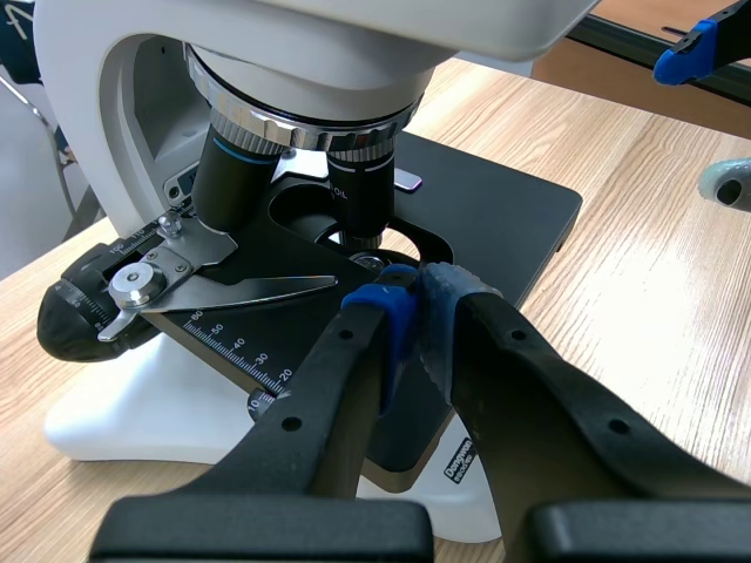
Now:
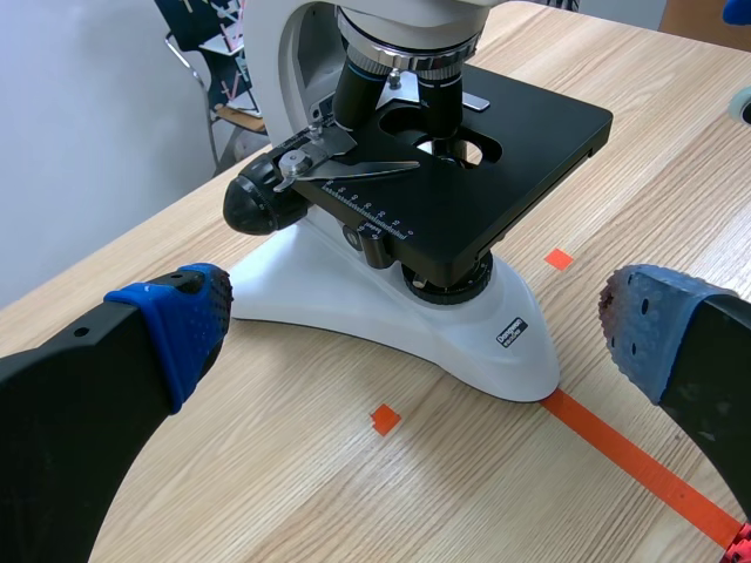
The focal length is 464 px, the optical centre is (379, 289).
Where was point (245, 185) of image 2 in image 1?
[71, 297]
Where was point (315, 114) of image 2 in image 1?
[172, 193]
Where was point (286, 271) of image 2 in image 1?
[151, 393]
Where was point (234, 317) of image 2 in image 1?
[76, 459]
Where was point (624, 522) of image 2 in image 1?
out of view
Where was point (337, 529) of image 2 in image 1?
out of view
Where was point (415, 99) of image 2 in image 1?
[321, 175]
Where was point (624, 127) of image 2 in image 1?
hidden
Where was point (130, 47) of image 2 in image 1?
out of view
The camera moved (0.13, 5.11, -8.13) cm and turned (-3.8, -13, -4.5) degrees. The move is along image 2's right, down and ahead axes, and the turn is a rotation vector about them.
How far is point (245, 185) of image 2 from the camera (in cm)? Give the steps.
In image 1: (71, 297)
Lens distortion: small
With the camera's turn undone = (71, 297) rotated by (3.8, 13, 4.5) degrees = (206, 249)
Disparity in y = 249 - 185 = 64 px
Pixels from centre = 249 - 289 = -40 px
Depth = (focal length * move down - pixels from centre * move ahead) / disparity = (464 * 5.11 - (-40) * (-8.13)) / 64 = (2371.04 - 325.2) / 64 = 2045.84 / 64 = 32.0 cm
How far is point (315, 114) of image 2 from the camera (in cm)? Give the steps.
In image 1: (172, 193)
Lens distortion: small
With the camera's turn undone = (172, 193) rotated by (3.8, 13, 4.5) degrees = (295, 157)
Disparity in y = 157 - 114 = 43 px
Pixels from centre = 157 - 289 = -132 px
Depth = (focal length * move down - pixels from centre * move ahead) / disparity = (464 * 5.11 - (-132) * (-8.13)) / 43 = (2371.04 - 1073.16) / 43 = 1297.88 / 43 = 30.2 cm
